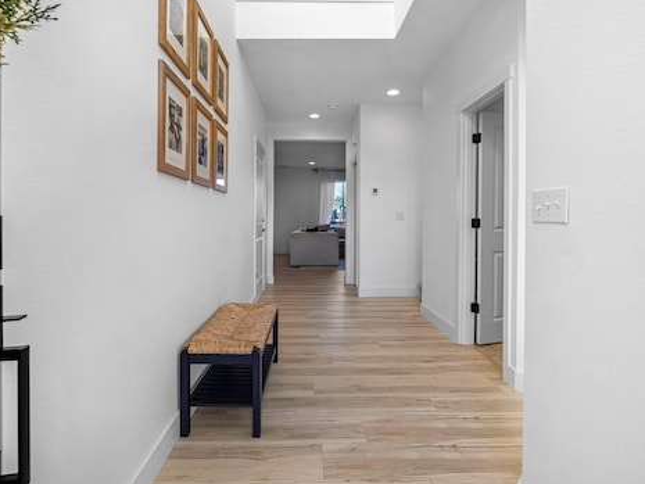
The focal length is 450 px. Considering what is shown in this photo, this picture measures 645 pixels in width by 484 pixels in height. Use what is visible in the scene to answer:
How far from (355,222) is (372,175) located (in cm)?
105

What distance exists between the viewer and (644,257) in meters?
0.99

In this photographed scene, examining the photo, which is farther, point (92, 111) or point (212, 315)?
point (212, 315)

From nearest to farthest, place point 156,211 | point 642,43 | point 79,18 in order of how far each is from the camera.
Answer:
point 642,43 → point 79,18 → point 156,211

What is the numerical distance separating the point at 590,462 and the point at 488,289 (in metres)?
2.70

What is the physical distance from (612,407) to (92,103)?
1602mm

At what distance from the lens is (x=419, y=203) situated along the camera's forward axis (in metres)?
6.03

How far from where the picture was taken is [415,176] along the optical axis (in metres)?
6.07

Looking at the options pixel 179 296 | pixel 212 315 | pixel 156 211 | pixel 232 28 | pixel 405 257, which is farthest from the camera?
pixel 405 257

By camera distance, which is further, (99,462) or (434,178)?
(434,178)

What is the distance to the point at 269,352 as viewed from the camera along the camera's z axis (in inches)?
118

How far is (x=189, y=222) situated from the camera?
234 cm

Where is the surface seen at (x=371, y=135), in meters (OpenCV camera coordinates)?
(0.66, -1.43, 6.03)

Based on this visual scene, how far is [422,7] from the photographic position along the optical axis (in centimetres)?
326

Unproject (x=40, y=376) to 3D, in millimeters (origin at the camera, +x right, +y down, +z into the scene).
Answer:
(-657, 314, 1087)

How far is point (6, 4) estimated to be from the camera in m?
0.54

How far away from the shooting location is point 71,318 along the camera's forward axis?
121cm

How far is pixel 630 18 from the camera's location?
1.03m

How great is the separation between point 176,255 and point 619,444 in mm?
1790

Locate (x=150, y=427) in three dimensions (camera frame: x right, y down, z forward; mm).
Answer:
(-675, 732, 1819)

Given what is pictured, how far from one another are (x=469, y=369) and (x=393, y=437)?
1205 mm

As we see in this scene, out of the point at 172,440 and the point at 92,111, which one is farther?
the point at 172,440

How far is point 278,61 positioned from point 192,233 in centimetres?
267
